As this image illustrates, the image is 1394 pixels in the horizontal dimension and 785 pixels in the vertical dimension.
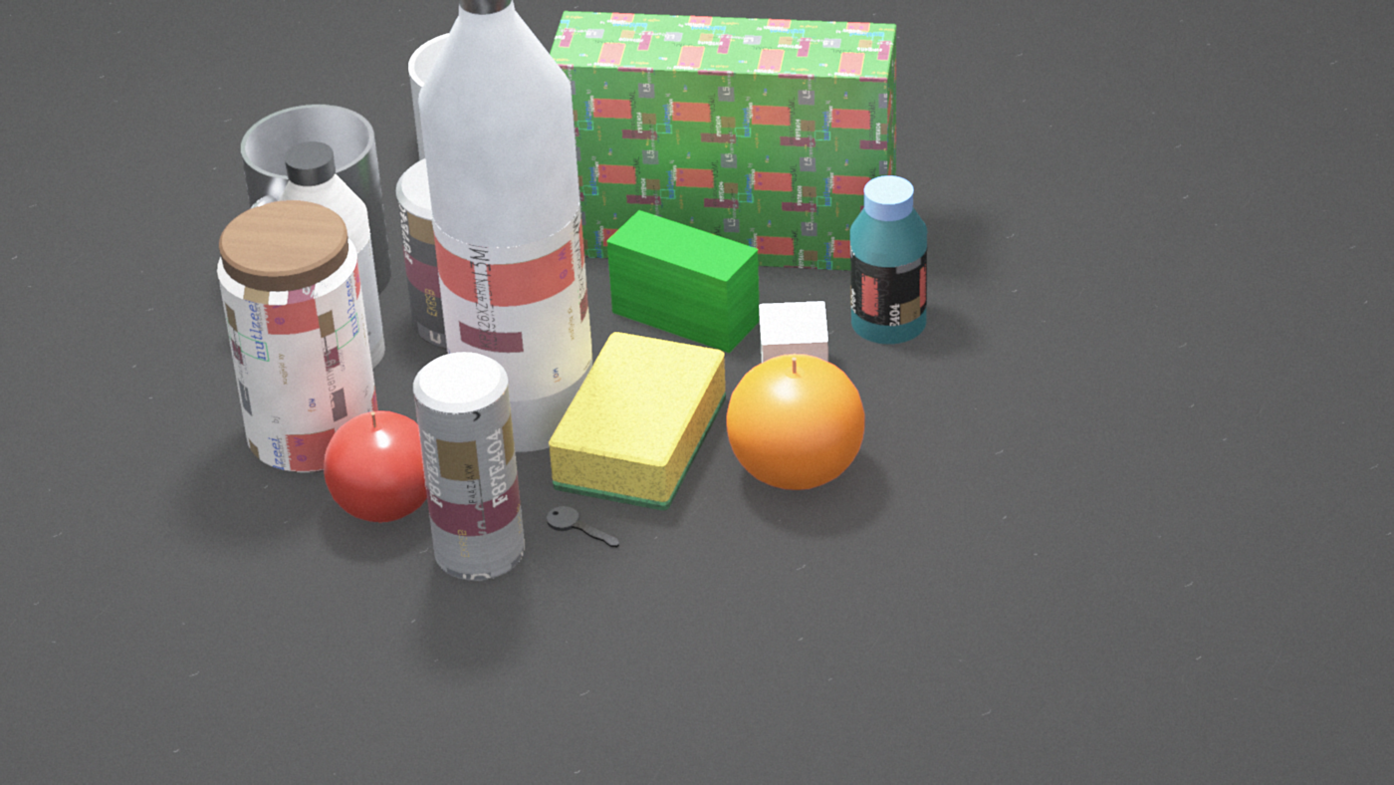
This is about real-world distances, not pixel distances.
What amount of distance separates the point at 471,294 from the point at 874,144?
11.73 inches

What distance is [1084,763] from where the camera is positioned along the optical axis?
162.0 centimetres

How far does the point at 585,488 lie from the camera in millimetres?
1805

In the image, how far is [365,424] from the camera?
1773 millimetres

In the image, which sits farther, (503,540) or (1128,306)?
(1128,306)

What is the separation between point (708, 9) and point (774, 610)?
0.658 m

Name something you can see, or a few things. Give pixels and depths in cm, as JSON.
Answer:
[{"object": "can", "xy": [469, 465], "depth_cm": 169.4}, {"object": "jar", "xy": [295, 330], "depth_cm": 176.1}]

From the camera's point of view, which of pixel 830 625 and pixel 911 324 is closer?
pixel 830 625

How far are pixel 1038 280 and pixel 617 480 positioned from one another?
34.2cm

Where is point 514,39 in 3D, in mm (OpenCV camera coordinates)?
(-103, -199, 1694)

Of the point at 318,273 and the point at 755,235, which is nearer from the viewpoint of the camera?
the point at 318,273

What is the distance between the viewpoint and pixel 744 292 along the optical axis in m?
1.904

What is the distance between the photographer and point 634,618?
1.724 metres

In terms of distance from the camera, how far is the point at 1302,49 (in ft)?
7.092

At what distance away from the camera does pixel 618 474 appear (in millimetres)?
1788

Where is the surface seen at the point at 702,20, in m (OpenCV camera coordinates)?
(0.004, -0.240, 1.939)

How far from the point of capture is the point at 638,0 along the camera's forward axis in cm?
225.1

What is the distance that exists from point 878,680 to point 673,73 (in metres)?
0.440
